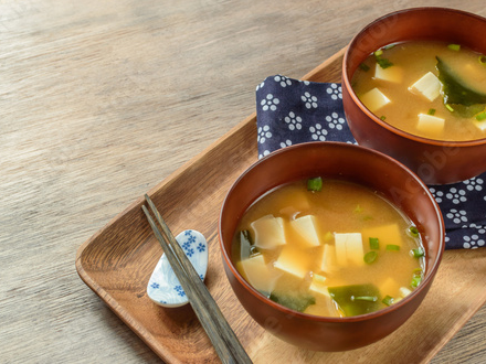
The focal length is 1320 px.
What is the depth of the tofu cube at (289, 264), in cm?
77.0
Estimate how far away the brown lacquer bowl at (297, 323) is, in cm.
77.2
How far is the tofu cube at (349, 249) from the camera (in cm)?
77.4
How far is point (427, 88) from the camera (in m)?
0.85
